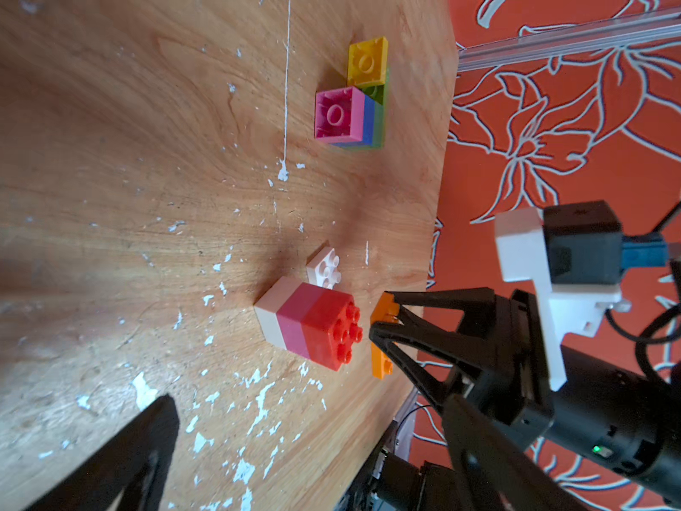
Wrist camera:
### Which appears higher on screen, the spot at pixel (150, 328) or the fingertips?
The spot at pixel (150, 328) is higher in the photo.

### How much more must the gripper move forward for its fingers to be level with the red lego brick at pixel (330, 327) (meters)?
Approximately 0.060 m.

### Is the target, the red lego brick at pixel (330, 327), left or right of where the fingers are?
Right, no doubt.

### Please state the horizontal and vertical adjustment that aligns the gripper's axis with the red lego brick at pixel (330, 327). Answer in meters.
It's 0.012 m to the right and 0.020 m down.

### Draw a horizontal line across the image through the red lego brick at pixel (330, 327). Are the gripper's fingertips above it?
No.

